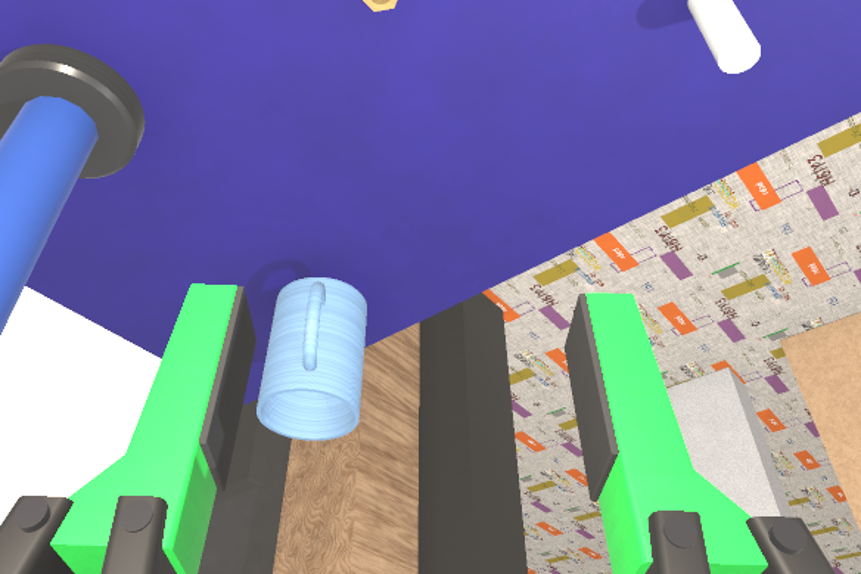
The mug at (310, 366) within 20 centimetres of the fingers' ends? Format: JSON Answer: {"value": false}
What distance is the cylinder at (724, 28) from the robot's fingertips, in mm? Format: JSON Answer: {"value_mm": 279}
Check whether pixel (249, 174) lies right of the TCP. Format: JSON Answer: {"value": false}
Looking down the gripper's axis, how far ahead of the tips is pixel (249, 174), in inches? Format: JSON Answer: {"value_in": 10.8}
